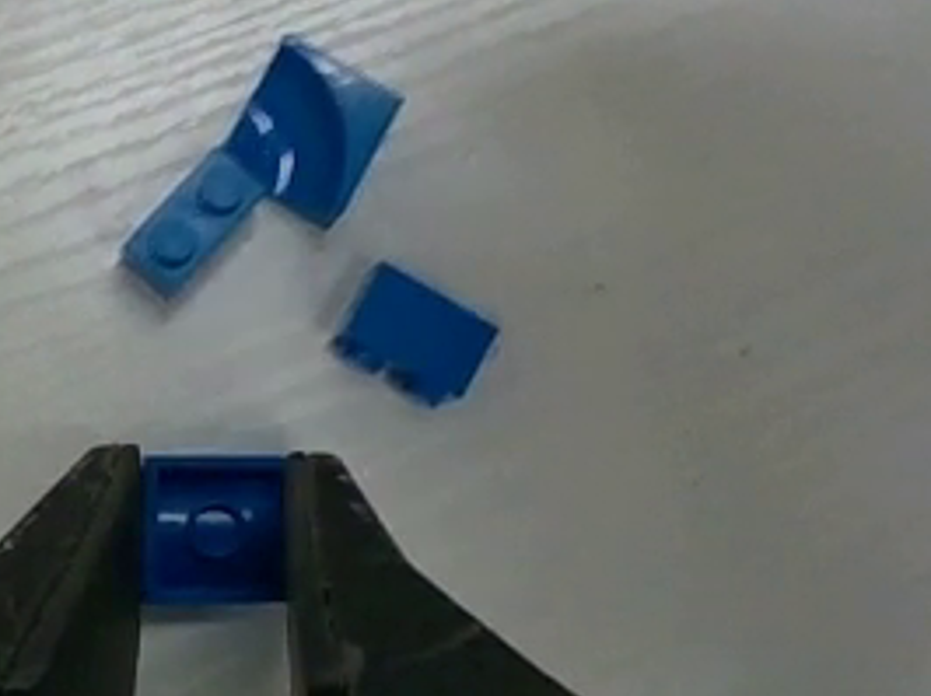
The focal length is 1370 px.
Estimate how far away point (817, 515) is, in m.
0.170
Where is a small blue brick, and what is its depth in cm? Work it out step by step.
Position in the image: (215, 204)
Endpoints: (144, 278), (243, 169)
Size in the image = √((243 − 144)² + (278 − 169)²) = 147 px
Real size ≈ 1.7 cm
Depth = focal length × real size / size in the image = 1370 × 1.7 / 147 = 15.8 cm
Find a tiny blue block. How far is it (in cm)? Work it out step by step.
Position in the image: (215, 540)
Endpoints: (215, 456), (215, 603)
Size in the image = 603 − 456 = 147 px
Real size ≈ 1.6 cm
Depth = focal length × real size / size in the image = 1370 × 1.6 / 147 = 14.9 cm
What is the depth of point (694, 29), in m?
0.176
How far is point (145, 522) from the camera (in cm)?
14.5
